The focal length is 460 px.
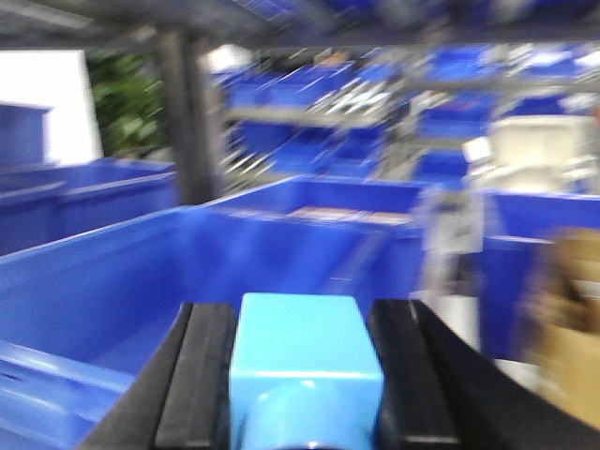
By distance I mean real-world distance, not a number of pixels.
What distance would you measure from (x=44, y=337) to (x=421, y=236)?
0.470 meters

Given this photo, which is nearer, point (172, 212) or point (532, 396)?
point (532, 396)

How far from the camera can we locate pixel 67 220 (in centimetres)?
78.1

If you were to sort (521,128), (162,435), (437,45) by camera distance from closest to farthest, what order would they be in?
(162,435) < (437,45) < (521,128)

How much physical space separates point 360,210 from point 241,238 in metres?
0.441

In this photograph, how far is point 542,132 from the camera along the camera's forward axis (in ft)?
6.732

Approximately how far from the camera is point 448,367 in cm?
8.4

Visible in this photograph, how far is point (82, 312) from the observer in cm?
52.9

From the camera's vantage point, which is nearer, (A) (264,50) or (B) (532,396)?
(B) (532,396)

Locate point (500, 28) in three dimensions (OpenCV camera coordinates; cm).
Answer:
(37.2, -33.9, 86.6)

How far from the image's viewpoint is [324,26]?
92.0 centimetres

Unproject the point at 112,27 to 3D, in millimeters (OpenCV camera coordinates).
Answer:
(-382, -374, 952)

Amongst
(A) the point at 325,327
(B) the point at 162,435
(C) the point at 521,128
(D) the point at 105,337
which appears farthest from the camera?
(C) the point at 521,128

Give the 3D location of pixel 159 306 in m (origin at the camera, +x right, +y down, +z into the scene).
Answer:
(-0.198, 0.136, 0.661)

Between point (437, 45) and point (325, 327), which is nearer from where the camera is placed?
point (325, 327)

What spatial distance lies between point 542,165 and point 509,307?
1.735m

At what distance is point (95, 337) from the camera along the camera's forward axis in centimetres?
55.0

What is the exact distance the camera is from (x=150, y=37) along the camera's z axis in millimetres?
962

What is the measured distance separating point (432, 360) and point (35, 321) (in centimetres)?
48.6

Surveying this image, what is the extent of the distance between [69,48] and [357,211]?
2.514 feet

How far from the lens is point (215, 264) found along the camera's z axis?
0.699 meters

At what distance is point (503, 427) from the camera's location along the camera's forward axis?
0.227 feet

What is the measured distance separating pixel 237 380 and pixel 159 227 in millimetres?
596
